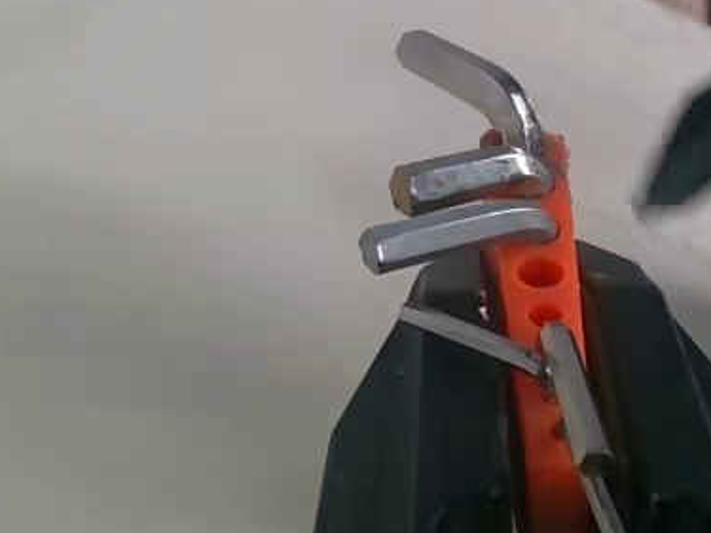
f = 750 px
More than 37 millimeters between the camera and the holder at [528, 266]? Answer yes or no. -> yes
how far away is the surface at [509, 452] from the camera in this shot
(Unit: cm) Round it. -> I'd estimate 7 centimeters.
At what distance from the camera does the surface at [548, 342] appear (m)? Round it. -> 0.07 meters or so.
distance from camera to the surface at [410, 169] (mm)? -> 78 millimeters or so.
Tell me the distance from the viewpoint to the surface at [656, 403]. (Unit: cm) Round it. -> It's about 6 centimeters away.
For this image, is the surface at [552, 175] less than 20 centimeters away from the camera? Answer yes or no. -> yes
